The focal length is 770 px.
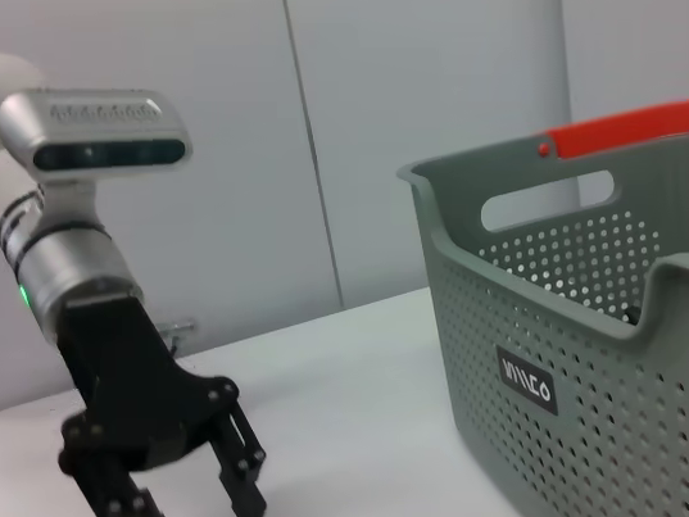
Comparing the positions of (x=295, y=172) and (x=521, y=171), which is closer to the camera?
(x=521, y=171)

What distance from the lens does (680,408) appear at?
0.284 m

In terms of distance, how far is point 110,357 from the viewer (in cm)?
43.9

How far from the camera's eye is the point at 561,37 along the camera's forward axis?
89.2cm

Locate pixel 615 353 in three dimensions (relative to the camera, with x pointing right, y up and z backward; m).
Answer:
(0.108, -0.038, -0.308)

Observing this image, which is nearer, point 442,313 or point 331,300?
point 442,313

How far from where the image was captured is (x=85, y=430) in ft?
1.325

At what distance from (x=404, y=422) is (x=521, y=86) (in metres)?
0.472

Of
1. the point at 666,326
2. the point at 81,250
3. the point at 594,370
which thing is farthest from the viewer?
the point at 81,250

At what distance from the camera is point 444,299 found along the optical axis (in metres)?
0.488

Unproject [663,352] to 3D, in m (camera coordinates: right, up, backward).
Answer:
(0.116, -0.034, -0.281)

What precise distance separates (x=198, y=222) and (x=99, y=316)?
0.377 meters

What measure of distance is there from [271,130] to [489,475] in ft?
1.506

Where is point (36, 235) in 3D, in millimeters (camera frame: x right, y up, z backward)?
(-192, 15, -495)

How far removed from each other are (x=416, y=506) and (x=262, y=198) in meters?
0.435

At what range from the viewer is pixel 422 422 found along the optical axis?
0.591 m

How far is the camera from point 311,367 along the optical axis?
728mm

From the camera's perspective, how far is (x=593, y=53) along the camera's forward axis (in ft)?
2.678

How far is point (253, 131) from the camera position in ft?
2.697

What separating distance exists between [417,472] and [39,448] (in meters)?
0.342

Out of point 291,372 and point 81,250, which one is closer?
point 81,250

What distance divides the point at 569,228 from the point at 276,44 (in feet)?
1.249

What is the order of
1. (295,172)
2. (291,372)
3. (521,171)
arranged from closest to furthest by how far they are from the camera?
(521,171) < (291,372) < (295,172)
